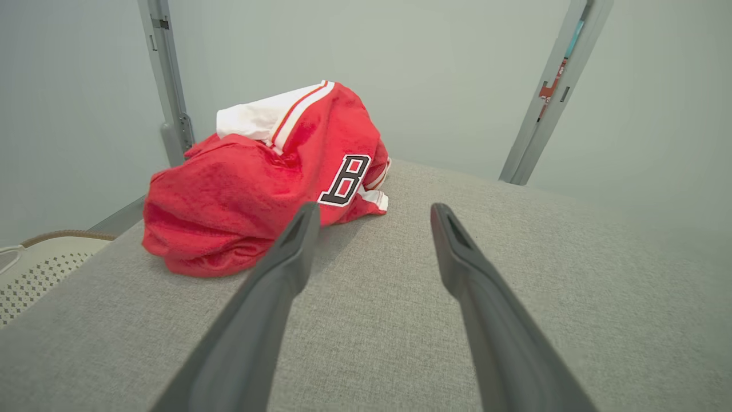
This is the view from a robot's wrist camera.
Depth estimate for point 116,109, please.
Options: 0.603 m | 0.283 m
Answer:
0.603 m
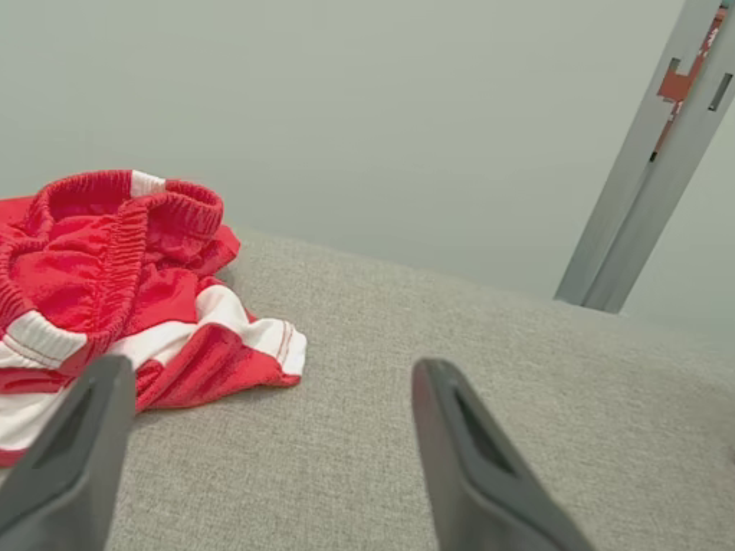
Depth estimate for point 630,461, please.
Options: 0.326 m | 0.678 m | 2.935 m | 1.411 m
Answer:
0.326 m
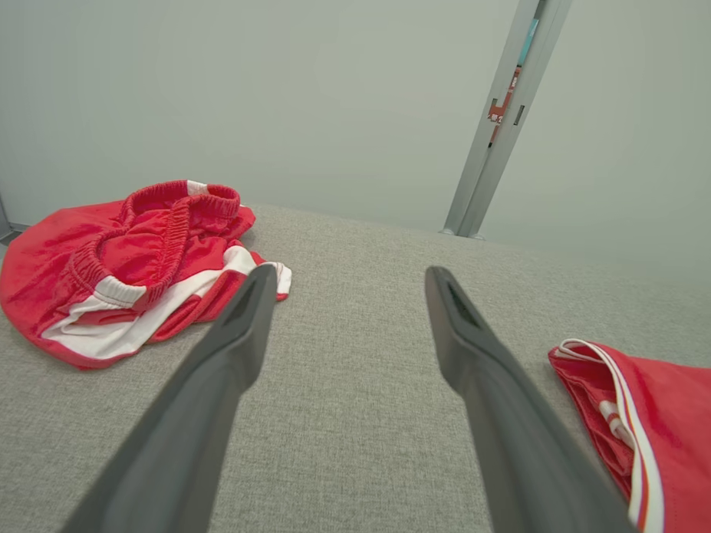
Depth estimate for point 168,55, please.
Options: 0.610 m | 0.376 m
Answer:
0.610 m
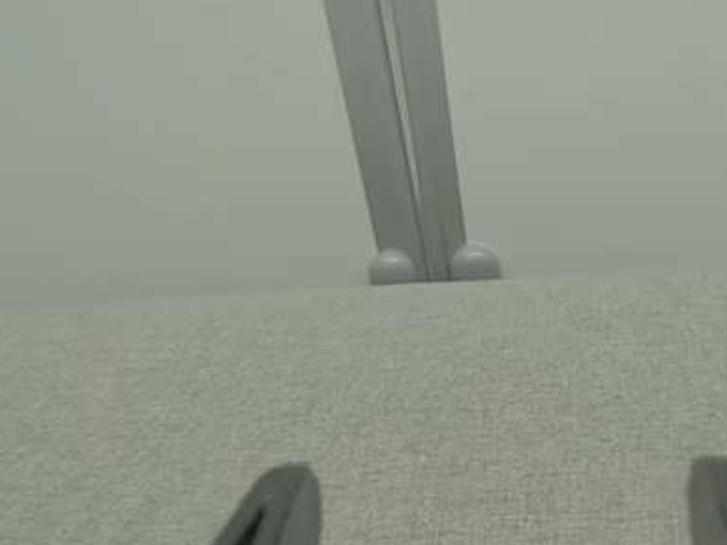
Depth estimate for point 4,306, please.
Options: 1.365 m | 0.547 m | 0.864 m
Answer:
0.864 m
